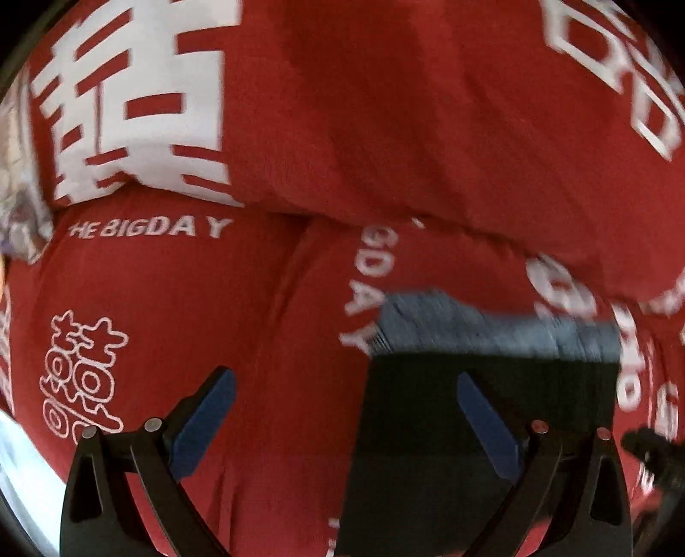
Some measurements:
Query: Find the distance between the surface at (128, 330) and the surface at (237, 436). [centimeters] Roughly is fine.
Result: about 15 cm
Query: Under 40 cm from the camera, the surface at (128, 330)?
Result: yes
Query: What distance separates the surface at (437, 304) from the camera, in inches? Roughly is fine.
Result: about 9 in
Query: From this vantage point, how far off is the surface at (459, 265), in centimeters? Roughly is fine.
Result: about 25 cm
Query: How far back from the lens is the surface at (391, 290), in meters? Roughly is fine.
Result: about 0.24 m
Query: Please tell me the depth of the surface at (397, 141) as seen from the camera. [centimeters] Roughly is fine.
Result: about 17 cm
